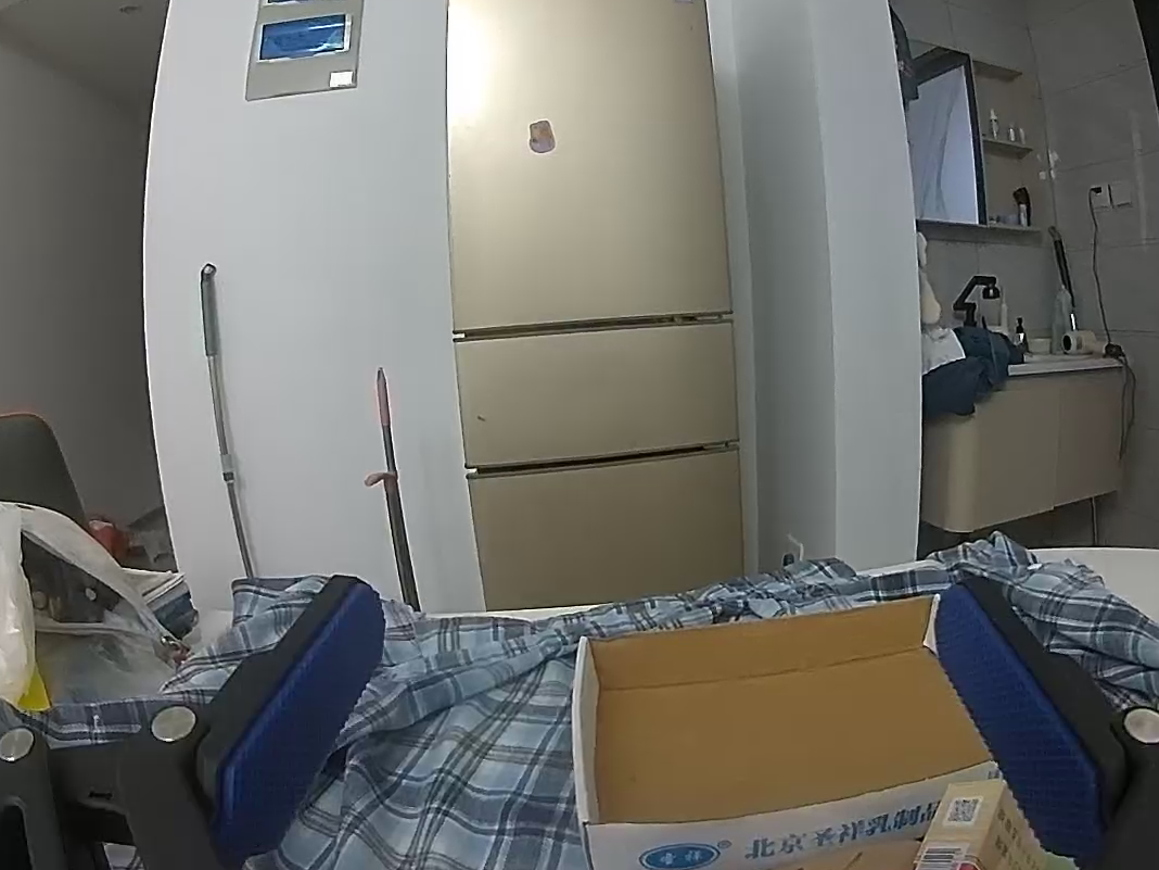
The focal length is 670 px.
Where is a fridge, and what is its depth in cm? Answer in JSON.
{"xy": [591, 304], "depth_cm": 120.8}
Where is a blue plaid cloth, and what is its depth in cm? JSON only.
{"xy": [434, 868], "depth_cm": 22.6}
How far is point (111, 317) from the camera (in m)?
2.554
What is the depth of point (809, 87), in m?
1.392
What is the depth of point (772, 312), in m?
1.715
